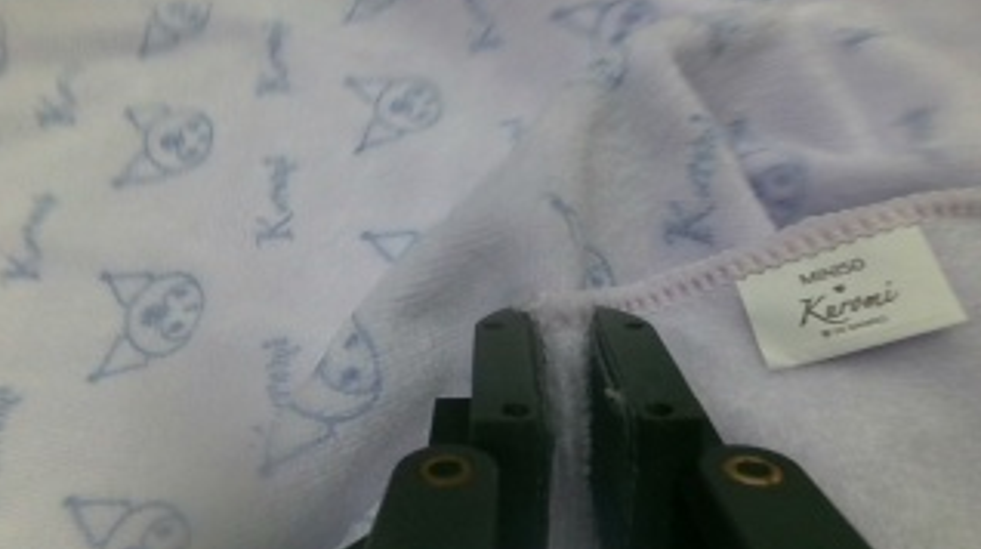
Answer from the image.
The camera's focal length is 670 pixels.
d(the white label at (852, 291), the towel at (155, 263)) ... 16 centimetres
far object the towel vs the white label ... The towel
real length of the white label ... 4 centimetres
